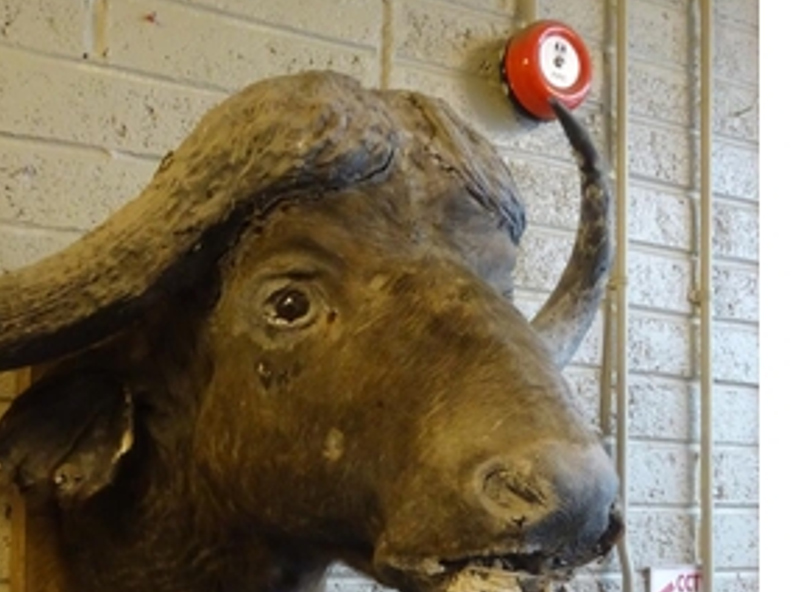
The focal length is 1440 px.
range to the white conduit pipe at (x=623, y=269) ... 7 ft
nearer of the red alarm bell and the taxidermy buffalo head at (x=244, y=364) ... the taxidermy buffalo head
